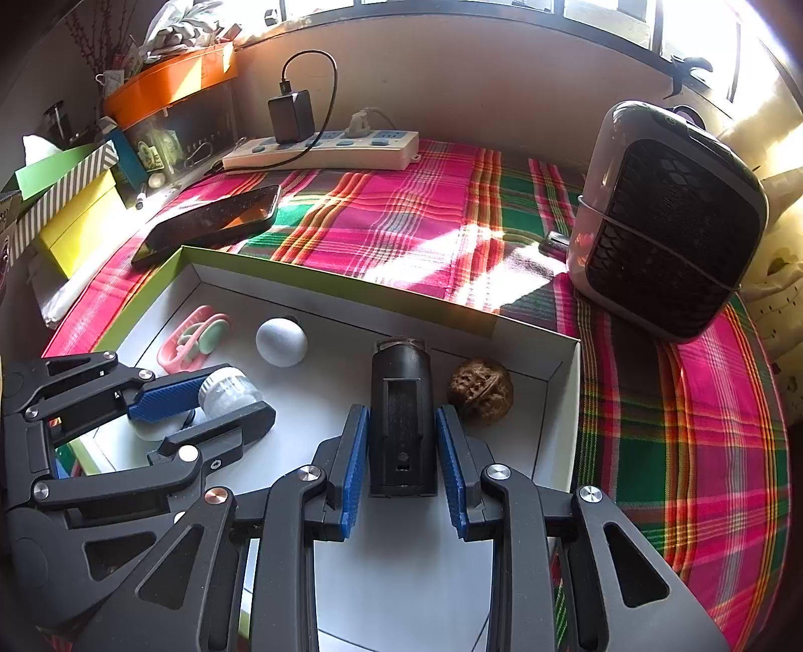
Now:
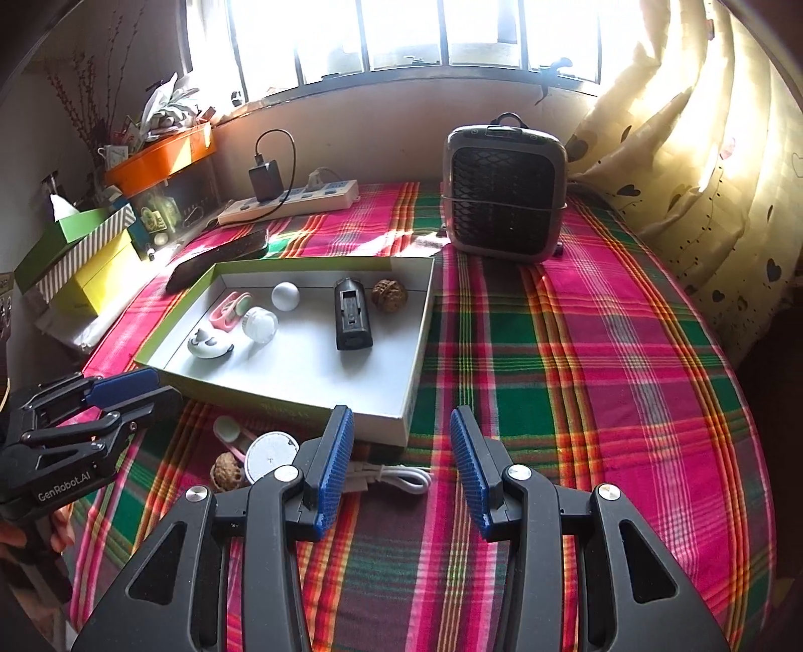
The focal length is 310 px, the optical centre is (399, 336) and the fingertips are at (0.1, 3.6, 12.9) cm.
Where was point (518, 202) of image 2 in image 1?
[695, 259]
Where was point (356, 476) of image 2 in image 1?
out of view
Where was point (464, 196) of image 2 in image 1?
[625, 219]
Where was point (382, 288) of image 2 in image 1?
[474, 387]
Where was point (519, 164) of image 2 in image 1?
[715, 204]
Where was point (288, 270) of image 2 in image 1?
[296, 285]
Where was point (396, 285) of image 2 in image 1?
[500, 384]
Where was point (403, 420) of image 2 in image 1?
out of view
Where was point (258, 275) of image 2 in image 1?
[246, 279]
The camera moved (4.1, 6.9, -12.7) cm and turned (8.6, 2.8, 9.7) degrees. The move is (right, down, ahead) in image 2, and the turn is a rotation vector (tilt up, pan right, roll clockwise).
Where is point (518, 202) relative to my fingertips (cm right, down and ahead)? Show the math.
Match in image 1: (695, 259)
Lens distortion: too large to triangulate
Depth ≈ 24.2 cm
Right of the camera ≈ 10.5 cm
Down from the camera ≈ -11.9 cm
Offset = (right, down, depth) − fingertips = (10.5, -11.9, 24.2) − (0.1, 3.6, 12.9) = (10.4, -15.5, 11.3) cm
Between the fingers? no
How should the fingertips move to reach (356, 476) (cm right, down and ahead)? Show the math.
Match in image 1: out of view, so can't triangulate
Depth ≈ 15.4 cm
Right of the camera ≈ -2.3 cm
Down from the camera ≈ 7.6 cm
Offset = (right, down, depth) − fingertips = (-2.3, 7.6, 15.4) − (0.1, 3.6, 12.9) = (-2.4, 4.0, 2.5) cm
Between the fingers? no
